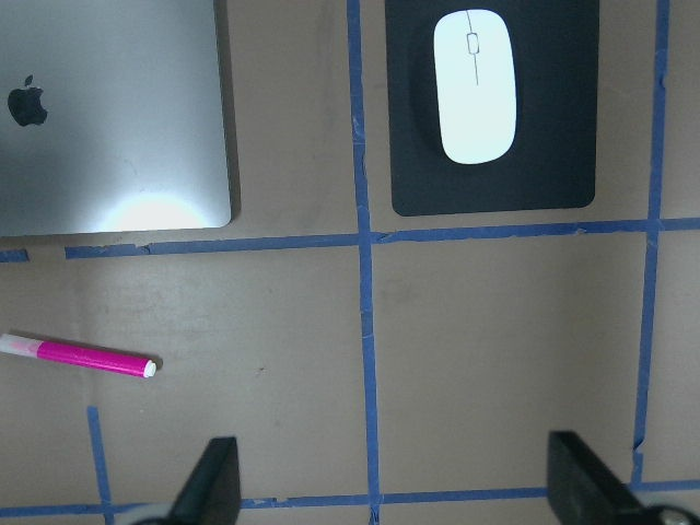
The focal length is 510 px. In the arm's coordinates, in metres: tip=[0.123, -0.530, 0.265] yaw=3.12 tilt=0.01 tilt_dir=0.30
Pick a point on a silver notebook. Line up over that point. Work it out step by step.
Silver notebook: at (113, 133)
Spot straight below the gripper: (369, 294)
Gap right in the picture ≈ -0.199 m
Gap up in the picture ≈ 0.136 m
Picture right, in the arm's axes = (cos(yaw), sin(yaw)) = (cos(3.12), sin(3.12)) = (-1.000, 0.022)
Picture up, in the arm's axes = (-sin(yaw), cos(yaw)) = (-0.022, -1.000)
Move = gap right × picture right + gap up × picture up = -0.199 × (-1.000, 0.022) + 0.136 × (-0.022, -1.000) = (0.196, -0.140) m
Goal = tip + move = (0.123, -0.530) + (0.196, -0.140) = (0.319, -0.670) m
Distance to move = √(0.196² + (-0.140)²) = 0.241 m
Already lined up (within 0.02 m)? 0.241 ≥ 0.02, so no
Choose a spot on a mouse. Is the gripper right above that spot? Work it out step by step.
Mouse: at (475, 71)
Spot straight below the gripper: (369, 294)
Gap right in the picture ≈ 0.080 m
Gap up in the picture ≈ 0.171 m
Picture right, in the arm's axes = (cos(yaw), sin(yaw)) = (cos(3.12), sin(3.12)) = (-1.000, 0.022)
Picture up, in the arm's axes = (-sin(yaw), cos(yaw)) = (-0.022, -1.000)
Move = gap right × picture right + gap up × picture up = 0.080 × (-1.000, 0.022) + 0.171 × (-0.022, -1.000) = (-0.084, -0.169) m
Goal = tip + move = (0.123, -0.530) + (-0.084, -0.169) = (0.039, -0.699) m
Distance to move = √((-0.084)² + (-0.169)²) = 0.189 m
Lined up (within 0.02 m)? 0.189 ≥ 0.02, so no
